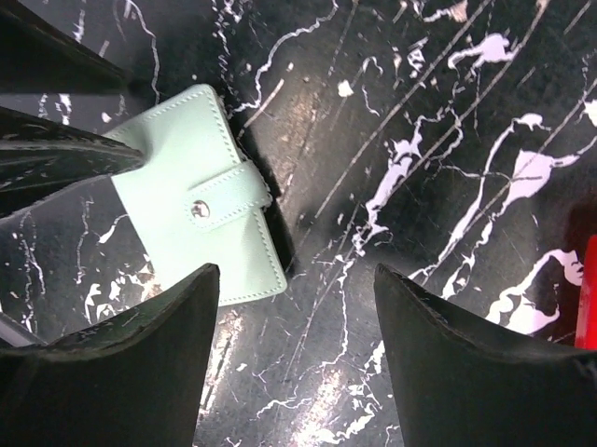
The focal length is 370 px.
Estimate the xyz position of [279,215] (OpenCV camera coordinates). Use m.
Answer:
(-0.011, -0.006, 0.181)

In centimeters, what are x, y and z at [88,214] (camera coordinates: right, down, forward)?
(-13.5, -0.8, 22.9)

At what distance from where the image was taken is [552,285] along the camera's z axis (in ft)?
0.481

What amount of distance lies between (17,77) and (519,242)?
0.226 meters

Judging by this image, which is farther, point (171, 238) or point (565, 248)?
point (171, 238)

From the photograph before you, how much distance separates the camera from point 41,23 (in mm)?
146

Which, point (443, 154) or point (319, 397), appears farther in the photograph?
point (319, 397)

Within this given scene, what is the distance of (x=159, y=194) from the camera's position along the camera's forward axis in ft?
0.607

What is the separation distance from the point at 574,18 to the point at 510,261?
0.089m

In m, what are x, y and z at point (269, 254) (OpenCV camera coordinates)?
(-0.016, 0.013, 0.177)

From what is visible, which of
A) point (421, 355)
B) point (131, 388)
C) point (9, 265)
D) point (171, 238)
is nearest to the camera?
point (131, 388)

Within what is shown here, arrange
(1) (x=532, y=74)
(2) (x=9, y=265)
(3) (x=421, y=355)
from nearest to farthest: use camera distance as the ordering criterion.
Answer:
(3) (x=421, y=355), (1) (x=532, y=74), (2) (x=9, y=265)

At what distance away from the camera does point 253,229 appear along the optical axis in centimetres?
17.5

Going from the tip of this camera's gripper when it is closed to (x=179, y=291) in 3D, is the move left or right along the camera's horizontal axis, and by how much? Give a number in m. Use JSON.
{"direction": "left", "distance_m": 0.036}

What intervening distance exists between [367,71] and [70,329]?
27.2 cm

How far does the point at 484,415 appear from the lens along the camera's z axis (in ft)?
0.208

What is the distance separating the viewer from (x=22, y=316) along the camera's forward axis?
28.7 centimetres

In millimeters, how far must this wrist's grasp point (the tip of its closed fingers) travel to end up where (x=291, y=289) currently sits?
44

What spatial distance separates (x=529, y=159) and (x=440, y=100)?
0.132 feet

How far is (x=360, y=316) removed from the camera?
18.1 centimetres

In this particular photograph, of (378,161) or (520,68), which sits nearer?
(520,68)

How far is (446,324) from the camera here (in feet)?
0.282

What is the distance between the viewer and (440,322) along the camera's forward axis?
0.087 m

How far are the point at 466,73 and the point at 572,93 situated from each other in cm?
3.6

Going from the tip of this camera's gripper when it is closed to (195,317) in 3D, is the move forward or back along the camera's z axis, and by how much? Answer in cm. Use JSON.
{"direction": "back", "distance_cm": 3.5}

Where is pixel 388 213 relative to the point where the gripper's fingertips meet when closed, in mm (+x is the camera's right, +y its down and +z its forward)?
(40, -25, 13)

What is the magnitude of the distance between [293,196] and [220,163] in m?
0.037
